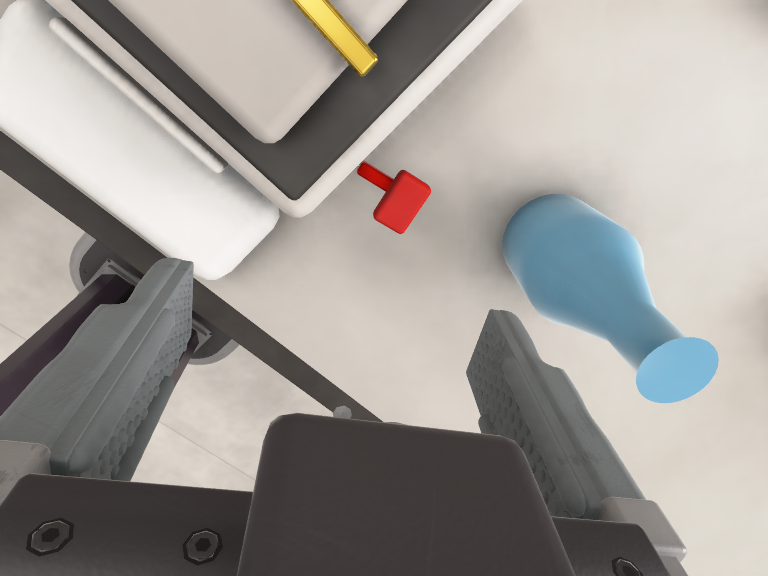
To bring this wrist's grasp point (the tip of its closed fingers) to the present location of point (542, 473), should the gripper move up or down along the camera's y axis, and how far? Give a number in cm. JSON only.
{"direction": "down", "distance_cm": 3.2}

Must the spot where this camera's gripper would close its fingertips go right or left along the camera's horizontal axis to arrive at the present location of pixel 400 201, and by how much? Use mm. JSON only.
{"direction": "right", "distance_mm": 23}

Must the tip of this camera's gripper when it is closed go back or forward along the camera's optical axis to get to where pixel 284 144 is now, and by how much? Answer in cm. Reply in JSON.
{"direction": "forward", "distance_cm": 6.0}

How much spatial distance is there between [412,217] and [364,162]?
0.04 meters

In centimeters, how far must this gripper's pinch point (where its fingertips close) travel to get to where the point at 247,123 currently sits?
9.7

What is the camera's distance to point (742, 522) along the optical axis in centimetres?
51.3

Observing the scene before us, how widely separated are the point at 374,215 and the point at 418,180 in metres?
0.03

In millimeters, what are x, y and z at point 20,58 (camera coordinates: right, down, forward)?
(-194, -122, 252)

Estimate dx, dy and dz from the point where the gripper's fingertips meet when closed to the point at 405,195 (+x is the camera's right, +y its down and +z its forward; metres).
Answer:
(0.026, -0.062, 0.104)

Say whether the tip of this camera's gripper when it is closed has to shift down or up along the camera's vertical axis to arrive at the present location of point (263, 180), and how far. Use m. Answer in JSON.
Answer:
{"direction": "up", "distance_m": 0.063}

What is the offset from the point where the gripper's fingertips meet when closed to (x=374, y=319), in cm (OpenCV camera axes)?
(0.6, 1.4, 21.9)

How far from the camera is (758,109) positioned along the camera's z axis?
31.5 cm

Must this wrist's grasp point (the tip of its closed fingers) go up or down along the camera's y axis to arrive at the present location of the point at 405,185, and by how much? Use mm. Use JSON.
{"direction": "up", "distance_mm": 67}

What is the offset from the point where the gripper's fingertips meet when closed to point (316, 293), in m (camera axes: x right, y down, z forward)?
(-0.038, -0.007, 0.206)

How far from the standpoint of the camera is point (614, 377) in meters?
0.41

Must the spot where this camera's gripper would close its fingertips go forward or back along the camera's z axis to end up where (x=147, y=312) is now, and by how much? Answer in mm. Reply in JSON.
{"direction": "back", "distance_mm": 41}

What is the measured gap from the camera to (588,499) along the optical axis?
0.311 feet

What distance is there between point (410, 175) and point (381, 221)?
0.03 meters

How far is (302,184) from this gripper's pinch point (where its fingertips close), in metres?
0.10

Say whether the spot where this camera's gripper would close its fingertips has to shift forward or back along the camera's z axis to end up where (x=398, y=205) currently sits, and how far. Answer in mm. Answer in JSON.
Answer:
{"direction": "forward", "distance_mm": 107}
